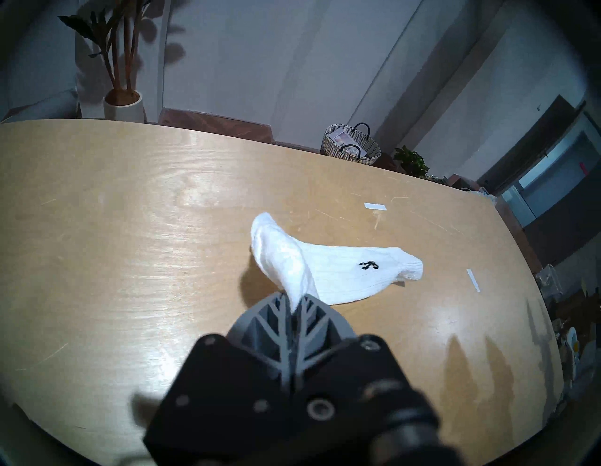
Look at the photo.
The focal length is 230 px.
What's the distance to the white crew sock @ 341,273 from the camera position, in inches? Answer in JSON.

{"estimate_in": 9.8}

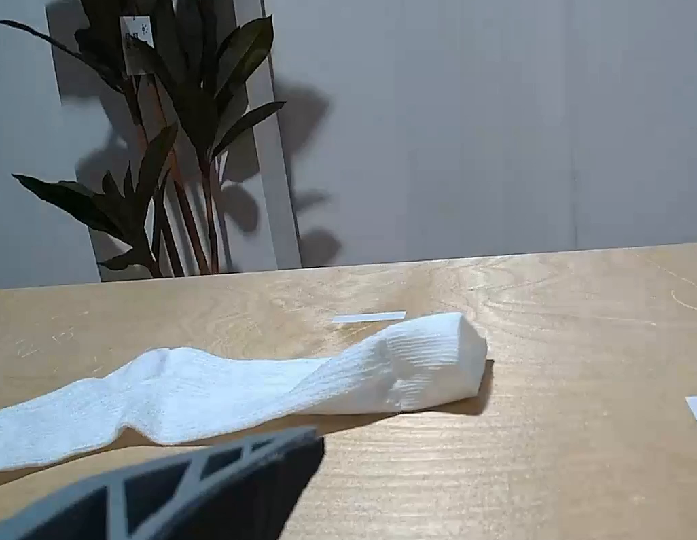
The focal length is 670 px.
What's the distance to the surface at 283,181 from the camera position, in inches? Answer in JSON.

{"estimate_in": 74.7}

